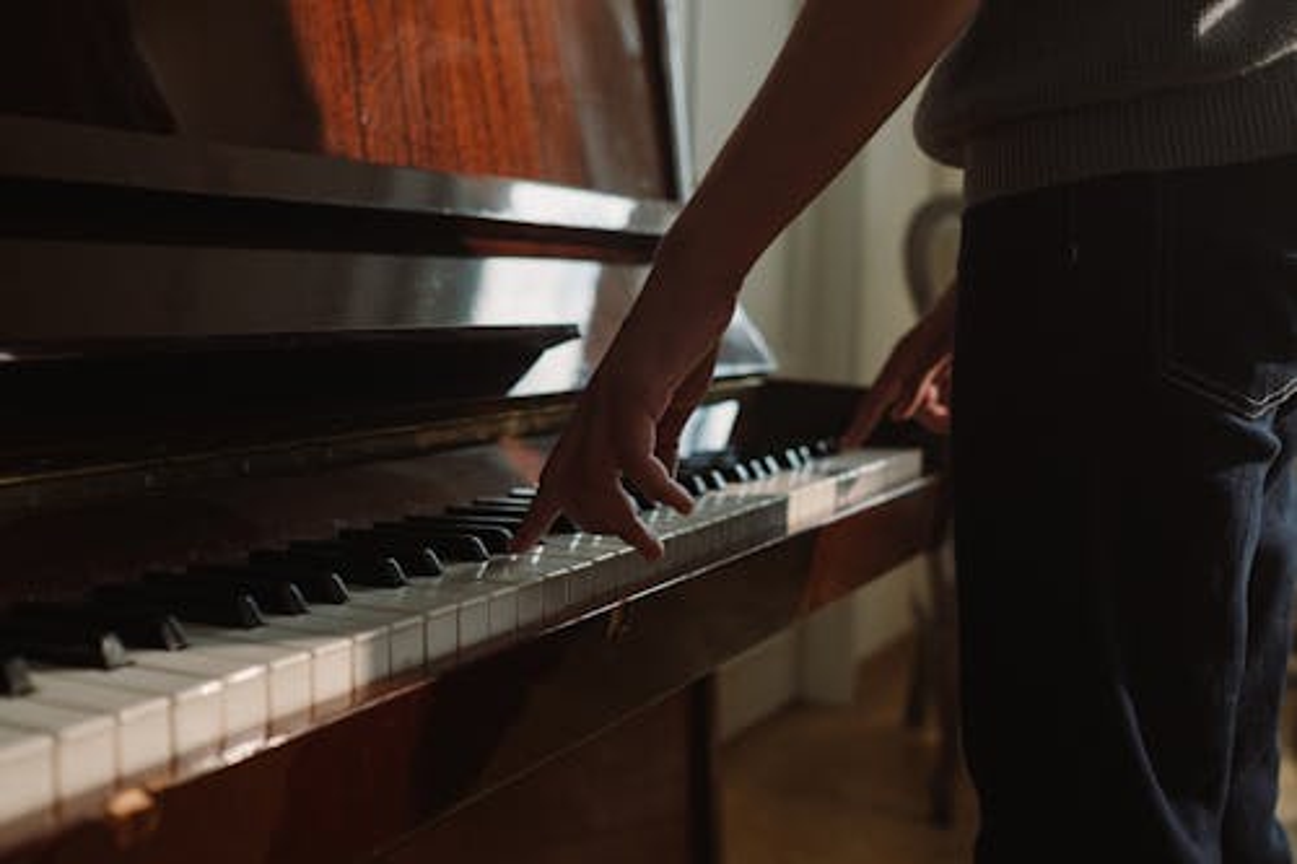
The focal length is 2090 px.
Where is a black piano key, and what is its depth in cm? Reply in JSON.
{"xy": [115, 621], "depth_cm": 82.9}
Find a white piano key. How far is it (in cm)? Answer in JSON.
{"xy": [182, 699], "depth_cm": 76.5}
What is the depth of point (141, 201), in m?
1.033
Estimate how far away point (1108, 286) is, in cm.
90.7
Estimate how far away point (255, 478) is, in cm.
102.7
